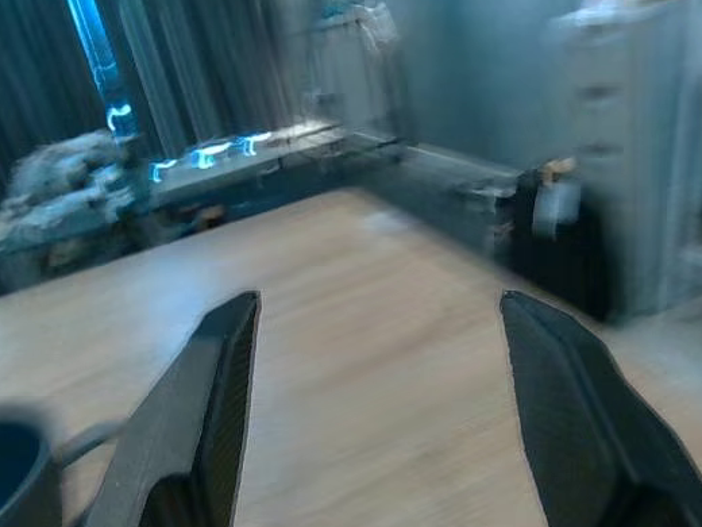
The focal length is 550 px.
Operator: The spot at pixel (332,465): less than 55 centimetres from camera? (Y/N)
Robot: Y
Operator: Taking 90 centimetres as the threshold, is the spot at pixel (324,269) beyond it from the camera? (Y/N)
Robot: N
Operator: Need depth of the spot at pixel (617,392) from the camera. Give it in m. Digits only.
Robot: 0.075
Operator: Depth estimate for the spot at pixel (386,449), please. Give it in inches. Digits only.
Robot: 9.4
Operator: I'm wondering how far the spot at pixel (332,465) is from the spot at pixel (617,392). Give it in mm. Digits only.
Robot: 180
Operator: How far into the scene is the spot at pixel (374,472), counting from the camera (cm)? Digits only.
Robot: 22.8
